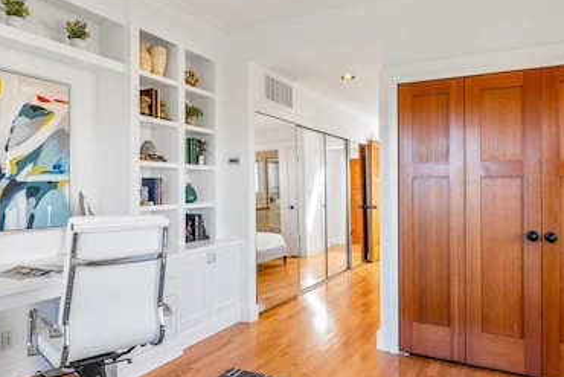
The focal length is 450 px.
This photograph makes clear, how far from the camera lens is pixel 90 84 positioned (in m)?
3.49

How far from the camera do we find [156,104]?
3773 millimetres

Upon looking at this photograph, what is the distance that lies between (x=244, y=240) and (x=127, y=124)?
1611mm

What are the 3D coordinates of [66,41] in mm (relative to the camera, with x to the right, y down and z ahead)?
(-1596, -1073, 3267)

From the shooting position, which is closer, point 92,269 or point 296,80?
point 92,269

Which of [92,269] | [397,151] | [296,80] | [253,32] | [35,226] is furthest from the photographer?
[296,80]

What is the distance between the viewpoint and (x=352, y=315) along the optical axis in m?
4.59

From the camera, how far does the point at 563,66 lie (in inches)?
121

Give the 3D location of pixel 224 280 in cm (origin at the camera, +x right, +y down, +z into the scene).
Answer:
(-53, 84, 406)

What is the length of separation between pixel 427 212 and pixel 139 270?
2.20 metres

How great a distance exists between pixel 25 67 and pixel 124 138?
799 mm

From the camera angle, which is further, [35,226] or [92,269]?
[35,226]

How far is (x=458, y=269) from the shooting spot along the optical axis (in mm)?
3313

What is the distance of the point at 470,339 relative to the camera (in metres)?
3.26

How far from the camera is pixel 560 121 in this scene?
305cm

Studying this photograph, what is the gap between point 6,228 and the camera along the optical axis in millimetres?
2799

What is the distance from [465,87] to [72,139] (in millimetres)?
2896

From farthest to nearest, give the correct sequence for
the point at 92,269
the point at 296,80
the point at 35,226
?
the point at 296,80, the point at 35,226, the point at 92,269

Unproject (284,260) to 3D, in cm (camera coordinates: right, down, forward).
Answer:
(1, 85, 527)

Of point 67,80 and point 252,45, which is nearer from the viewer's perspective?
point 67,80

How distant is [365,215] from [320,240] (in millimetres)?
1700

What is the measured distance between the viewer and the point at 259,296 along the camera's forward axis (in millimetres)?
4646

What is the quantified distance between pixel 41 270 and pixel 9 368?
32.1 inches
